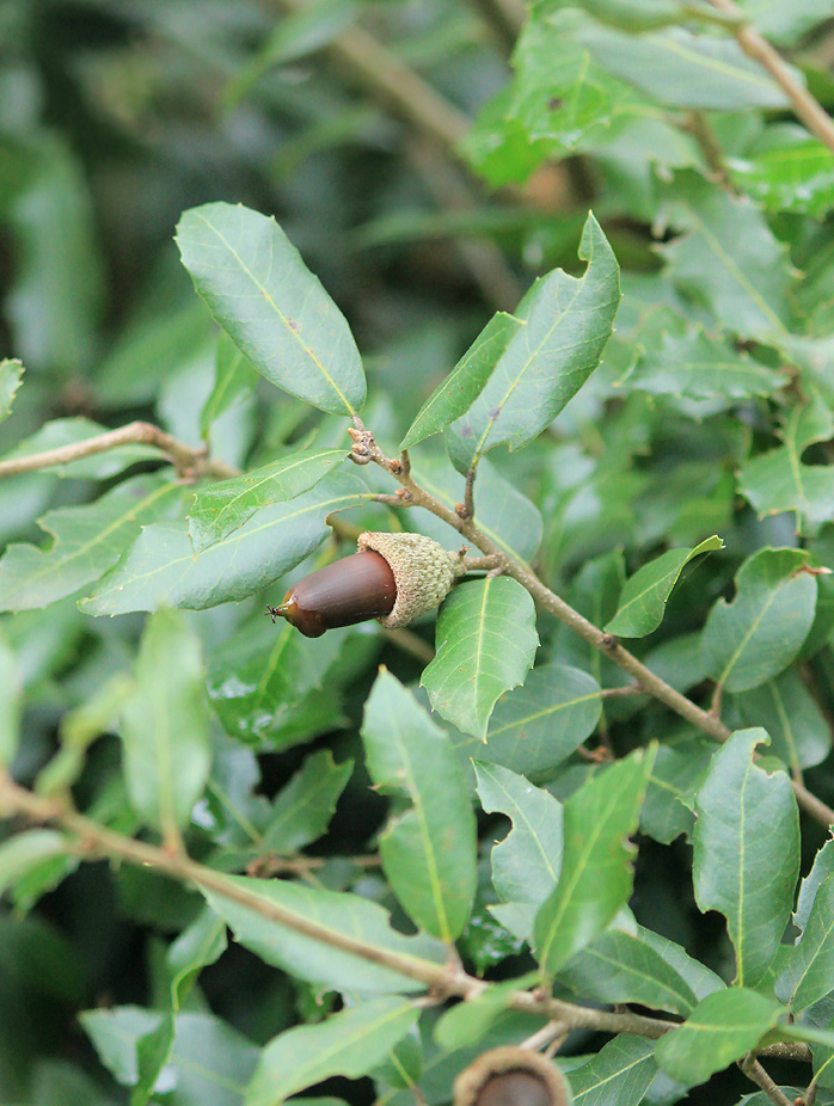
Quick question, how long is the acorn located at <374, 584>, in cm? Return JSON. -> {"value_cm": 3.2}
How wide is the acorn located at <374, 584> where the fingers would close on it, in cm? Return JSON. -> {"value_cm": 1.6}
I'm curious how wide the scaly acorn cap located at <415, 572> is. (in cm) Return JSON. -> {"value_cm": 1.4}
